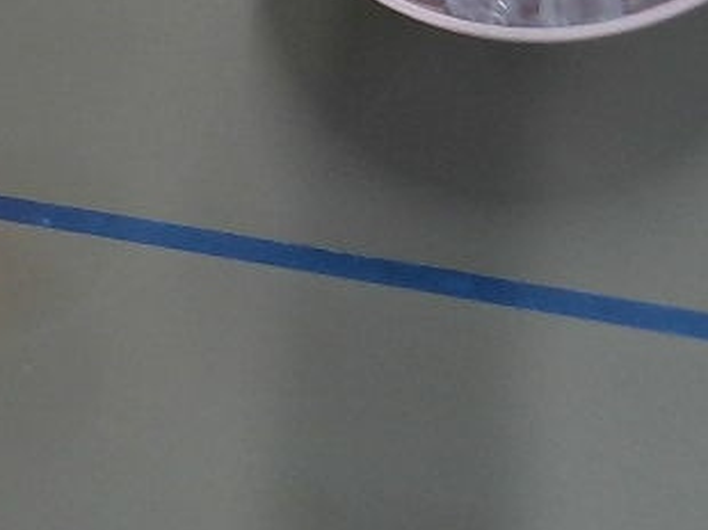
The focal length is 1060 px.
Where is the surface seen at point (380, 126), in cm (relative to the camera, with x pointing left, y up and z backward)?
(-1.0, 5.4, -41.1)

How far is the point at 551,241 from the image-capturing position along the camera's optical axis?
400mm

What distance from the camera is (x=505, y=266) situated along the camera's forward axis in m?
0.403

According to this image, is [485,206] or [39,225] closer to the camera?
[485,206]

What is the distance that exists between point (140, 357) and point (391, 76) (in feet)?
0.491

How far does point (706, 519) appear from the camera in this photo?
1.279ft

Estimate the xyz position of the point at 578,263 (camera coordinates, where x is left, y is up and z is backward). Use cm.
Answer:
(-8.5, 0.0, -39.8)

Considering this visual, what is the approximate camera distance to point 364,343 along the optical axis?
0.412m

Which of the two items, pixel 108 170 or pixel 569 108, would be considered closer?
pixel 569 108

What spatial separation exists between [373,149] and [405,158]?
0.52 inches

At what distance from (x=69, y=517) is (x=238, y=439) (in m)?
0.076

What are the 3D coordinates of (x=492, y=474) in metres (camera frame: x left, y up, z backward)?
(-0.052, -0.078, -0.403)

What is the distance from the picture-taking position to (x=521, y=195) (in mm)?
401

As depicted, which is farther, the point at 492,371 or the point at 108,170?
the point at 108,170

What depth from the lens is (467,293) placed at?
1.329 ft

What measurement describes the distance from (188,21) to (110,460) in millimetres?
178

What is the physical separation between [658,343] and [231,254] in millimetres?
168

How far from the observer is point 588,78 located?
39.7 centimetres

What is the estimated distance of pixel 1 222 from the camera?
0.438 m

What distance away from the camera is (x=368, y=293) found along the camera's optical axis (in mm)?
412

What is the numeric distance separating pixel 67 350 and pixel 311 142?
12.9 cm
